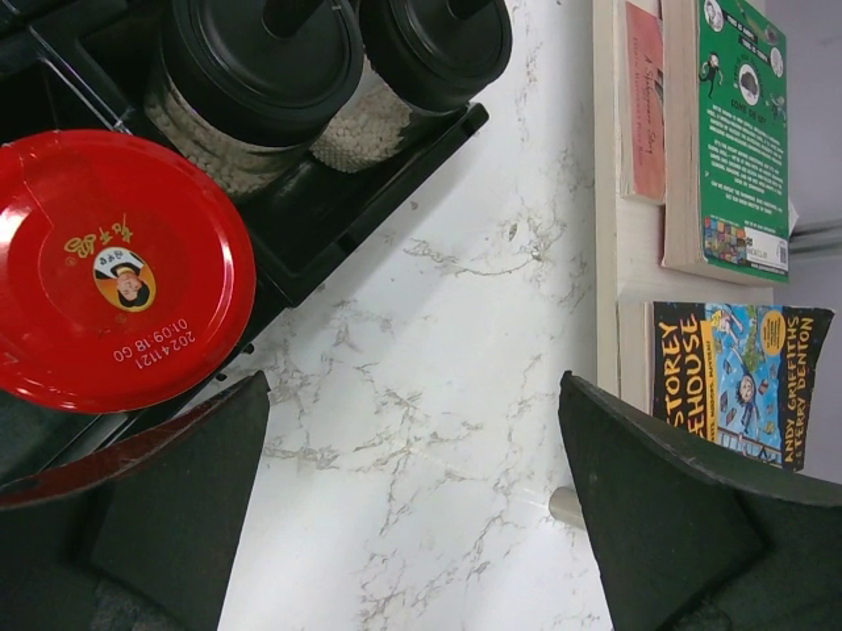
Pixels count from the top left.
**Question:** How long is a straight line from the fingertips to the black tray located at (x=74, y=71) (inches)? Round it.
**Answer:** 6 inches

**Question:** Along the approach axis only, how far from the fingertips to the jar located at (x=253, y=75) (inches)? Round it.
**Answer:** 3 inches

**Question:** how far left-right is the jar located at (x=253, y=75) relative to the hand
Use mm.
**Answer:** 48 millimeters left

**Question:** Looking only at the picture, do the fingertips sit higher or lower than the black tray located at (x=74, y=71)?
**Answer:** lower

